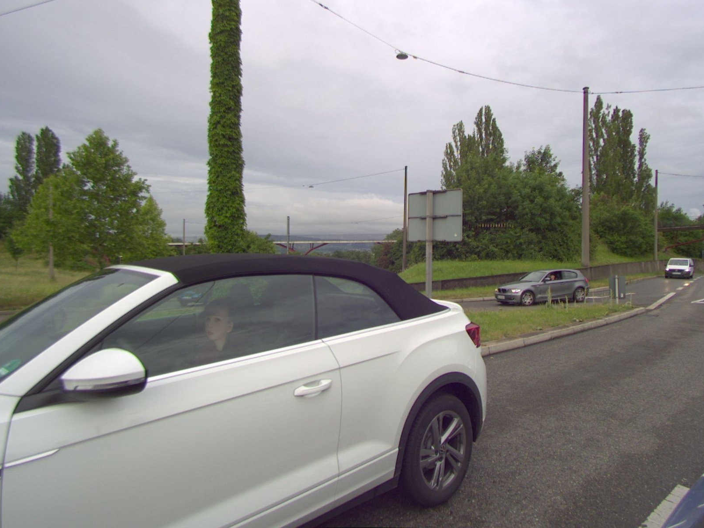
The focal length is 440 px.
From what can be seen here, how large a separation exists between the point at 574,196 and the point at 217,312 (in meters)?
35.7

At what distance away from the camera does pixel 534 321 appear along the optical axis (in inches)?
389

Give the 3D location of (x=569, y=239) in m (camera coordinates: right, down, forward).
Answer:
(15.89, -1.71, 31.37)

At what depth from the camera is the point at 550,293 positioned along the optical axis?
47.2 feet

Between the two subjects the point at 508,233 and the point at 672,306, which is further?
the point at 508,233

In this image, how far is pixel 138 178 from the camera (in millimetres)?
30284

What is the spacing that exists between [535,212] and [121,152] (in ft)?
96.1

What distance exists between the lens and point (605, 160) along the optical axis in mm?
63675

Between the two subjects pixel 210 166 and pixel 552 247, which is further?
pixel 552 247

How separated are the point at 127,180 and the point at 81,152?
135 inches

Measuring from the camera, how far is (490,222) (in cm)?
3307

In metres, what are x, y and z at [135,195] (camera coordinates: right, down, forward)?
(-14.45, -4.43, 29.61)

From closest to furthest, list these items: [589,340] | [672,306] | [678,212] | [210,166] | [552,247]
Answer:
[589,340] < [210,166] < [672,306] < [552,247] < [678,212]

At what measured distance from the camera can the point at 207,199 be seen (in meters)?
13.9

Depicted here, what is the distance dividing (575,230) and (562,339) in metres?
27.2

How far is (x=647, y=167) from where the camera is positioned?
62.6 meters

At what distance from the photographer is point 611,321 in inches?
431

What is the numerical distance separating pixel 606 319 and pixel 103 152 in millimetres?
30560

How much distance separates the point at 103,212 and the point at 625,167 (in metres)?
79.6

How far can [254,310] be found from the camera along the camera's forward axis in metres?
3.49

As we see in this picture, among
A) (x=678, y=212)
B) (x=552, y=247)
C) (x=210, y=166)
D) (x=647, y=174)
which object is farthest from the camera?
(x=678, y=212)

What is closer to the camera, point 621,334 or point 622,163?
point 621,334

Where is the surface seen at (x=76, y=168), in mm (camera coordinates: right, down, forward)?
(-18184, -6053, 29408)
